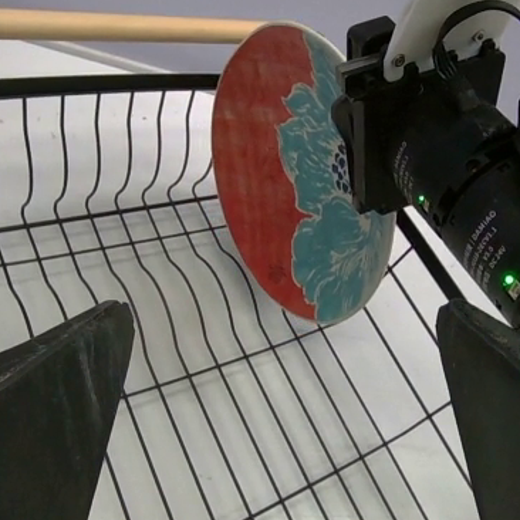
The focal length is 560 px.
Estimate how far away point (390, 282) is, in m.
0.607
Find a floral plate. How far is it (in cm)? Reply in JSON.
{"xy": [290, 174], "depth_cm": 39.5}
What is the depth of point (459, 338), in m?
0.133
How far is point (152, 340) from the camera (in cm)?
45.6
